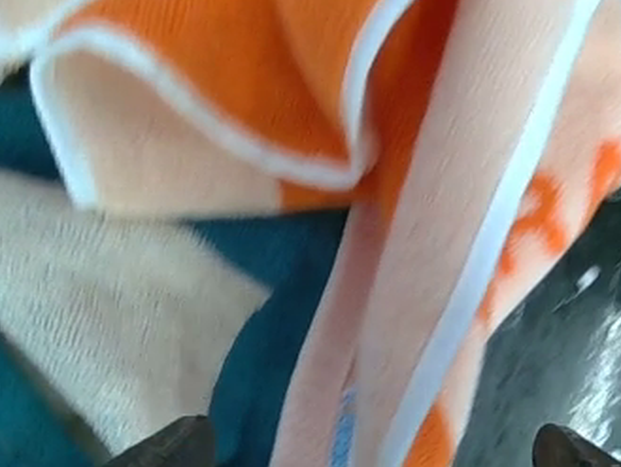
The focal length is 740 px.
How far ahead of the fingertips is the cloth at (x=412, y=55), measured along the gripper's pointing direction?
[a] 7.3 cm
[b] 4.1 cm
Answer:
a
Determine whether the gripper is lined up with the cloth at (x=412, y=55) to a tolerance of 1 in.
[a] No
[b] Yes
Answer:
a
